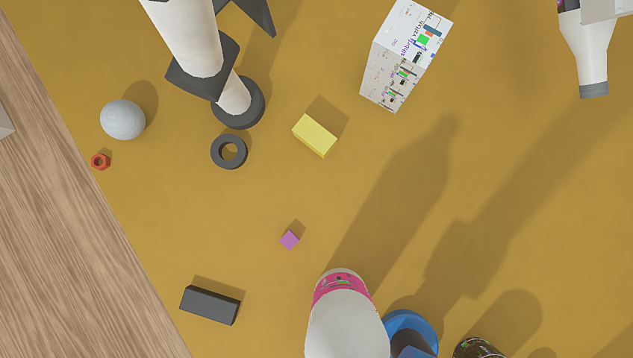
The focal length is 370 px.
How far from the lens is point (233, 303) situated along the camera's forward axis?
23.15 inches

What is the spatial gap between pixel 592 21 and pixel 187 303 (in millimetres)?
653

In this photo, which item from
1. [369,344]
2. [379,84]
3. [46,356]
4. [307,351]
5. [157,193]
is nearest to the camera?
[369,344]

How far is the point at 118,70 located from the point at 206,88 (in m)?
0.33

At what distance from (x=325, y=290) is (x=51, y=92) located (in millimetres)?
591

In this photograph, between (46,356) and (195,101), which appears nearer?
(195,101)

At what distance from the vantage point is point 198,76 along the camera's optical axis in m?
0.41

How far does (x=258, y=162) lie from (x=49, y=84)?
40.1cm

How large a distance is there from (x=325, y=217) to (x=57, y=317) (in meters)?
1.37

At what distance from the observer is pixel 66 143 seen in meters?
1.46

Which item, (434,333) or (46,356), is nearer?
(434,333)

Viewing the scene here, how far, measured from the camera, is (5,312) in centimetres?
142.2

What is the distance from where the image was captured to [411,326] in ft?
1.85

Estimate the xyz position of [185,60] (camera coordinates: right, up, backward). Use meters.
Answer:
(-0.127, 0.115, -0.356)

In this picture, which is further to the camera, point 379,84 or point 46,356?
point 46,356

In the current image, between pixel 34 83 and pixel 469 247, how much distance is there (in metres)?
1.72

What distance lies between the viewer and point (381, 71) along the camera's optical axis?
1.618ft

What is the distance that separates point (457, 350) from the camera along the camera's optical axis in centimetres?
58.1

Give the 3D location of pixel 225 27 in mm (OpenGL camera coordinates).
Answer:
(-160, 267, -647)

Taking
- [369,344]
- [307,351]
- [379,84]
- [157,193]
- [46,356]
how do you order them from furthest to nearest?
[46,356]
[157,193]
[379,84]
[307,351]
[369,344]

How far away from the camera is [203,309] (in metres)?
0.59

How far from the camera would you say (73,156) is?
1458 mm

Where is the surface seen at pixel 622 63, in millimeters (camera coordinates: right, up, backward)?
(514, 195, -617)
